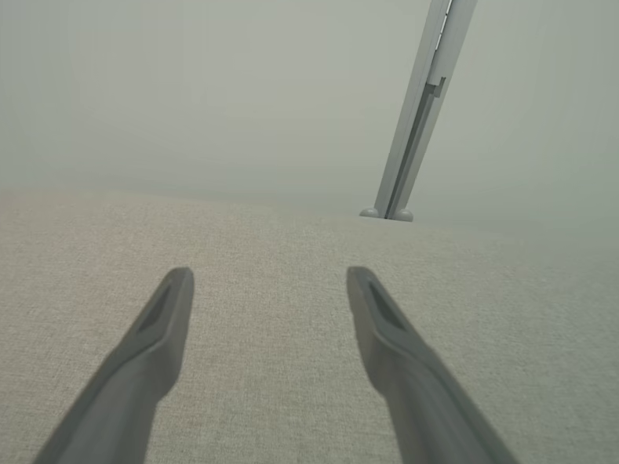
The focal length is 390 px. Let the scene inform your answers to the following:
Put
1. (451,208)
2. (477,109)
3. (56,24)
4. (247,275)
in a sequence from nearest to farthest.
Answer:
(247,275) → (56,24) → (477,109) → (451,208)

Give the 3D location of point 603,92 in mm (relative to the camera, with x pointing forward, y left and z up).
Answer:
(701, -512, 245)

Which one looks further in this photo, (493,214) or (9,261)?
(493,214)

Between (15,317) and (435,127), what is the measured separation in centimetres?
68.6

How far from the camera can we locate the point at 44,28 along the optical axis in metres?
0.55

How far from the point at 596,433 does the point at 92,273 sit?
36.7 centimetres

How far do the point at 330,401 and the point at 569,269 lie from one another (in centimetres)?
33.8

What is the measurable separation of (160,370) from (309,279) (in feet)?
0.84

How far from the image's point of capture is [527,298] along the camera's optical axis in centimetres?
36.4

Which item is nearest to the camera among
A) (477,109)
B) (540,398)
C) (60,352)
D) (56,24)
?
(60,352)

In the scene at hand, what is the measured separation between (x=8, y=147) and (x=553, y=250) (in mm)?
865

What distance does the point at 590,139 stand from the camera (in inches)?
29.44

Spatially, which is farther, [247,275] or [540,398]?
[247,275]

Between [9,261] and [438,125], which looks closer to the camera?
[9,261]

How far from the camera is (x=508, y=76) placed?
677 mm

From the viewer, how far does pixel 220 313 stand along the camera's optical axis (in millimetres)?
279

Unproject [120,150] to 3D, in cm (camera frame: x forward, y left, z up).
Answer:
(67.1, 34.3, 14.7)

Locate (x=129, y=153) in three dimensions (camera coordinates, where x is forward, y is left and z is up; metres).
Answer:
(0.676, 0.328, 0.144)

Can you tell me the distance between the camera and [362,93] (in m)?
0.66

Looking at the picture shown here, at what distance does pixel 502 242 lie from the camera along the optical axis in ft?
1.54

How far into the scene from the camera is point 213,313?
27.8 centimetres

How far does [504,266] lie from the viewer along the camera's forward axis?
0.41 metres

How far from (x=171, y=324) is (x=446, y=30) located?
67.1 cm
